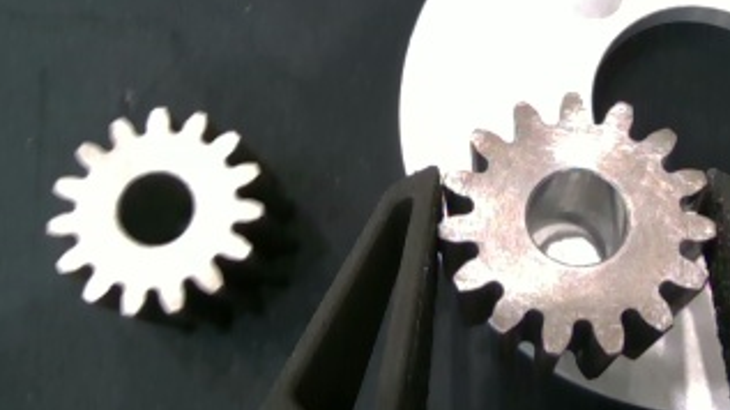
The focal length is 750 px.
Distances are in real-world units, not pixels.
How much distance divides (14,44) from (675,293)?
0.543ft

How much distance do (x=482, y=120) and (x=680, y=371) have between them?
0.069m

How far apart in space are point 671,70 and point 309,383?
0.127 meters

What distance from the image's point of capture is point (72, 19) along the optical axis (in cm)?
19.6

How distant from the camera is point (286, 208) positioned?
0.174 meters

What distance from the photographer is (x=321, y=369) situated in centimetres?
8.6

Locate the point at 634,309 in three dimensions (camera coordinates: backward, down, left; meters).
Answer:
(-0.101, 0.015, -0.038)

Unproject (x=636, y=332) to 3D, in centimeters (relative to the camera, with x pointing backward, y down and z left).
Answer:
(-10.6, 1.9, -4.0)

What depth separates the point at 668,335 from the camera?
5.79 inches

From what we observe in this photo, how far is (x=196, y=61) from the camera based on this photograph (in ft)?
0.618

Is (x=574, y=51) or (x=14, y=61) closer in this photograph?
(x=574, y=51)

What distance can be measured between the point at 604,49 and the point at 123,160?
4.12 inches

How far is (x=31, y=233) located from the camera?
0.600ft

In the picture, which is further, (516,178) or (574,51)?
(574,51)

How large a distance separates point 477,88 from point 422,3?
30 millimetres

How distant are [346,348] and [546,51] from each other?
103mm

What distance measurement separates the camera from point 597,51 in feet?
0.542

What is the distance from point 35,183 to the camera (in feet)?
0.611

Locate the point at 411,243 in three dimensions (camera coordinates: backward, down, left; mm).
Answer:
(-99, 5, -6)

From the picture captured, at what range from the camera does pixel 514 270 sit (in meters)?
0.106

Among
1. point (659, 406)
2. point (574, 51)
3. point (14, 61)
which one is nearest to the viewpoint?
point (659, 406)

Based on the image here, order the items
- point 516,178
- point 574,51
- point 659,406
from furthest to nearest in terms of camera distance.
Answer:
1. point 574,51
2. point 659,406
3. point 516,178

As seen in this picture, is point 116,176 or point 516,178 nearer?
point 516,178
